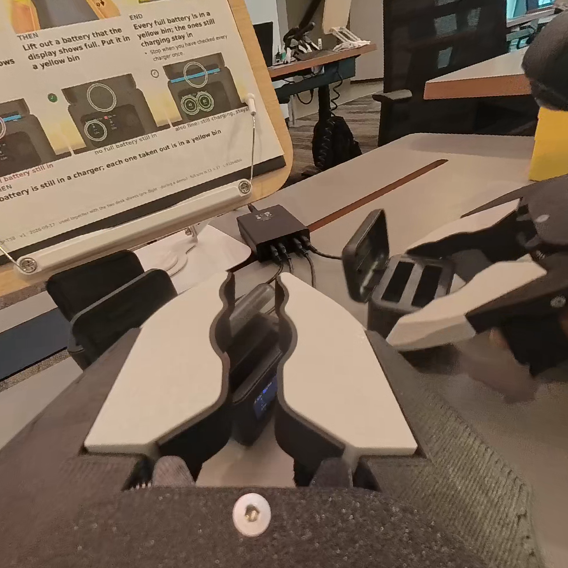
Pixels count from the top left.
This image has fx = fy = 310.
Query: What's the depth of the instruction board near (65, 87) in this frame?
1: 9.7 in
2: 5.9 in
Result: 1
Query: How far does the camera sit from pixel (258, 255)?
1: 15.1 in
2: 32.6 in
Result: 1
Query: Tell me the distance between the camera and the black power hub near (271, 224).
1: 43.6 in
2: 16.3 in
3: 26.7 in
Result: 2
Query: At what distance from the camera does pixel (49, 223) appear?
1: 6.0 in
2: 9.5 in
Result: 2
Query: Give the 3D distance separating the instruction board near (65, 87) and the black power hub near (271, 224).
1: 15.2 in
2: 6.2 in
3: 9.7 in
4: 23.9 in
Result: 3
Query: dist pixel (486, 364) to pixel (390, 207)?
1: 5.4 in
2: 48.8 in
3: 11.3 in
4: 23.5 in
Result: 3
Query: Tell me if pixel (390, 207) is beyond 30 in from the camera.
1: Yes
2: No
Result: 2
